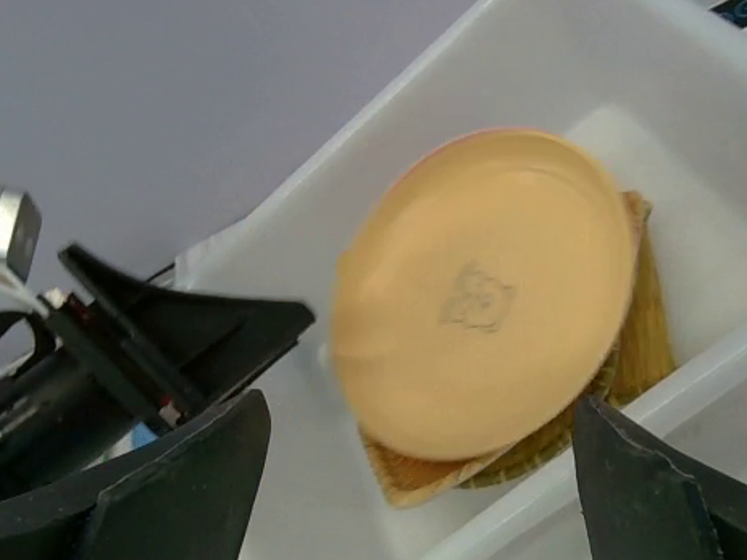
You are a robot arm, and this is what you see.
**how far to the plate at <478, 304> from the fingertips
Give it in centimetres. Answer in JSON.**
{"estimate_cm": 22.8}

